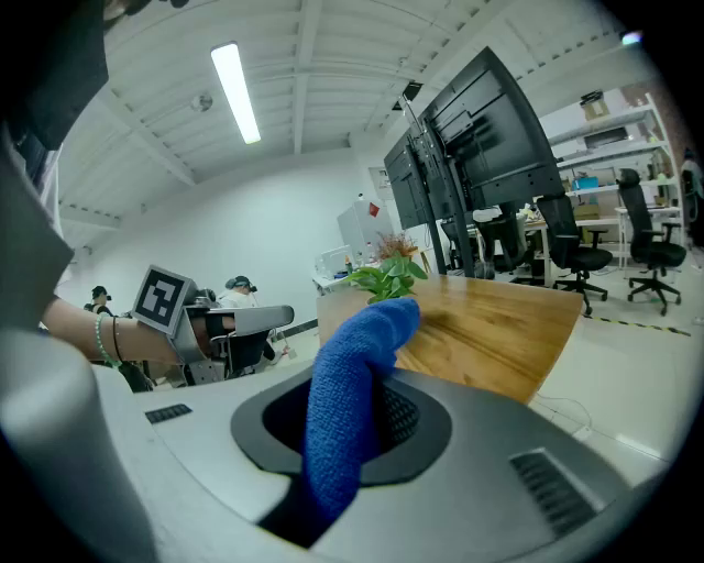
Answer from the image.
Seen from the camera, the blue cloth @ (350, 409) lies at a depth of 0.06 meters.
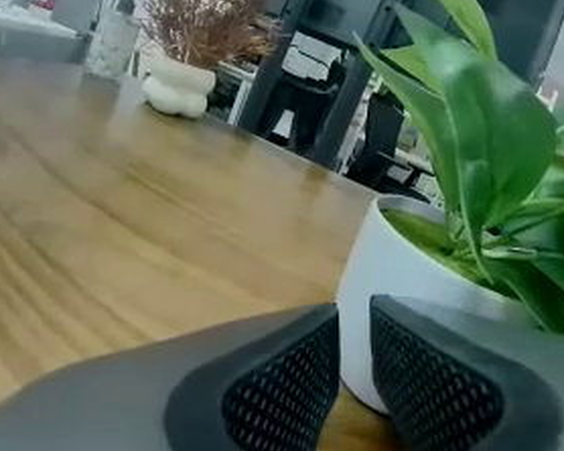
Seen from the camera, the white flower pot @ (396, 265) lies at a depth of 0.12 meters.
